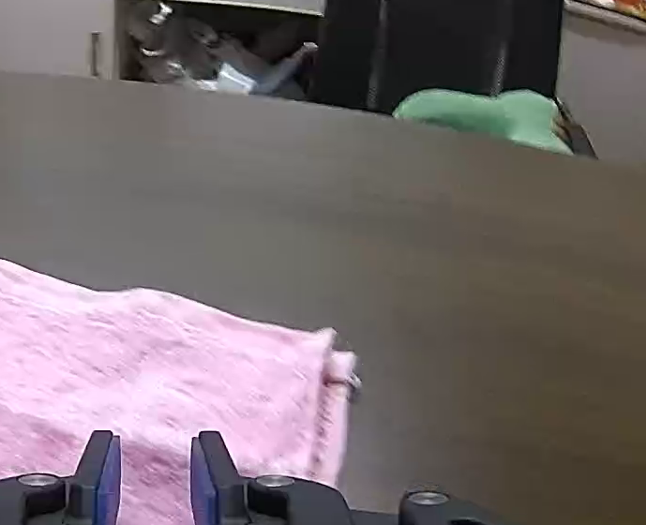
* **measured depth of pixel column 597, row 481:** 21.5 centimeters
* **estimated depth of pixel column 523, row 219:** 39.0 centimeters
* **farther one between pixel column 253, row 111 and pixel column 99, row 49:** Pixel column 99, row 49
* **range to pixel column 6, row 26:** 138.0 centimeters
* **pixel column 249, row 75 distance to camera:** 151.4 centimeters
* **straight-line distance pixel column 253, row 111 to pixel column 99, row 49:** 107.5 centimeters
